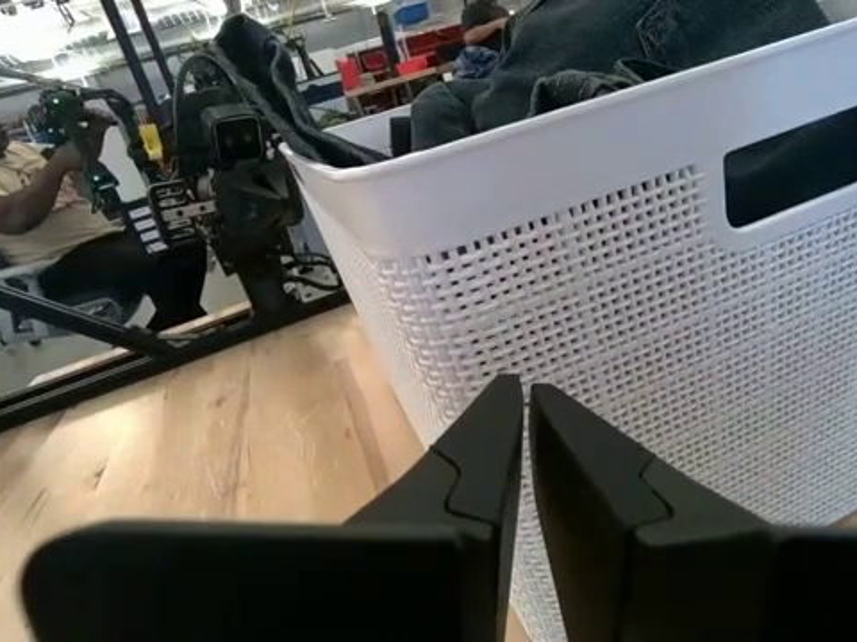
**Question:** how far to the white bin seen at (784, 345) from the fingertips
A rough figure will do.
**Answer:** Distance is 15cm.

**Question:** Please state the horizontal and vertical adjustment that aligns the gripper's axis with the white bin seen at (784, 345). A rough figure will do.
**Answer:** Go 11cm right and 3cm down.

